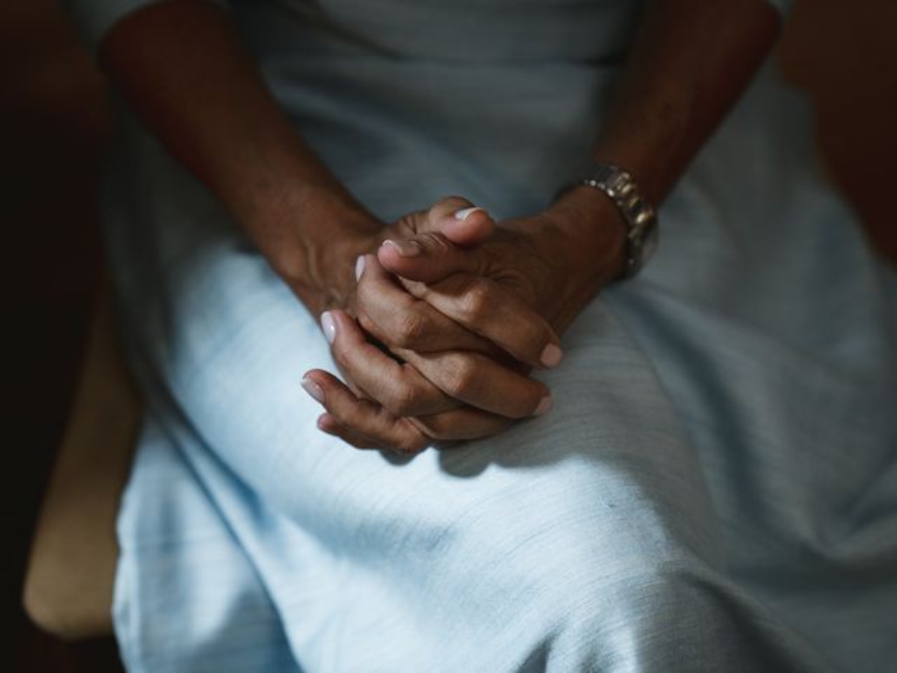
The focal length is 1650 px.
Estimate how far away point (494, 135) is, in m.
0.818
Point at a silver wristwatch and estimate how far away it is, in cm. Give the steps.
Position in the image: (628, 209)
Edge pixels: (597, 161), (649, 257)
Apparent size = √((649 - 597)² + (257 - 161)²) = 109 px
Actual size ≈ 5.0 cm
Depth = focal length × actual size / apparent size = 1650 × 5.0 / 109 = 75.7 cm
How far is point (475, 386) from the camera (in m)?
0.662
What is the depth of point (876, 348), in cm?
83.2
